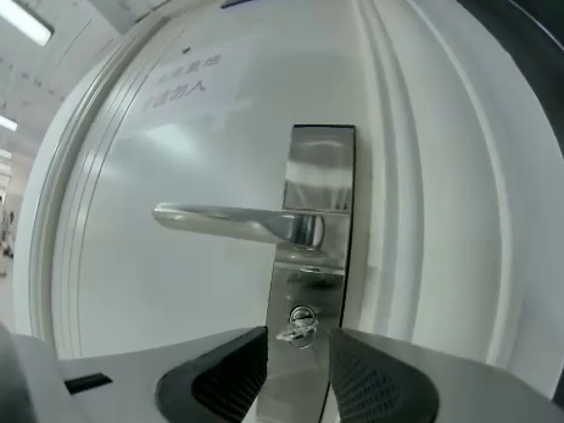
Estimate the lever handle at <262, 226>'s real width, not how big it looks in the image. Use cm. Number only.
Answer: 2.0
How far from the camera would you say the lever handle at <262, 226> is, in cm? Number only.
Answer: 10.8
